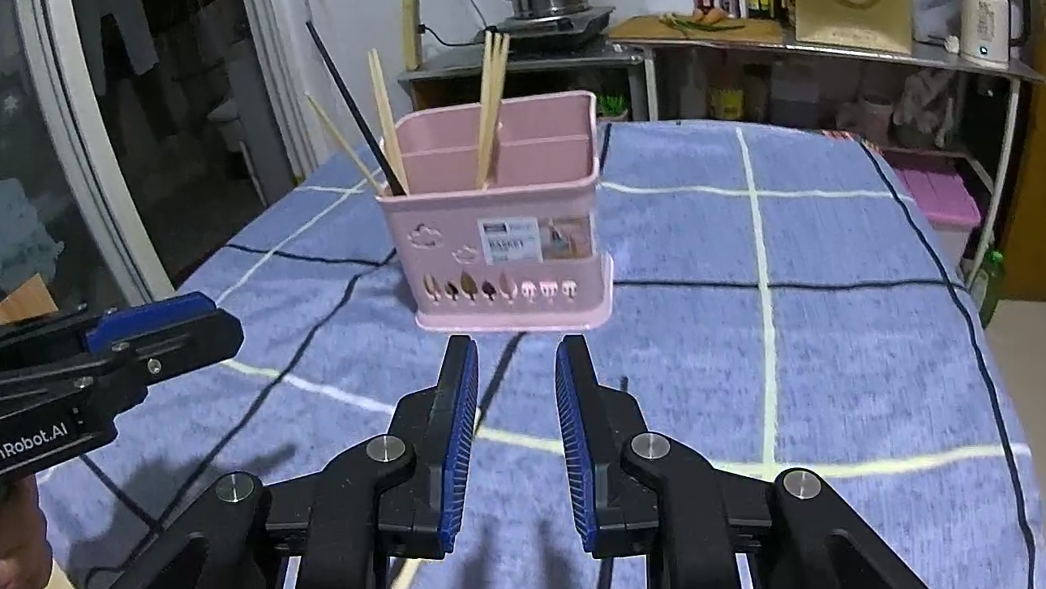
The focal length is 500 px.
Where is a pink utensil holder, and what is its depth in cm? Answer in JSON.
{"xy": [503, 218], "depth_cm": 30.9}
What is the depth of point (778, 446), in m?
0.220
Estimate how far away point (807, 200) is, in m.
0.421
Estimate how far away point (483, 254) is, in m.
0.326
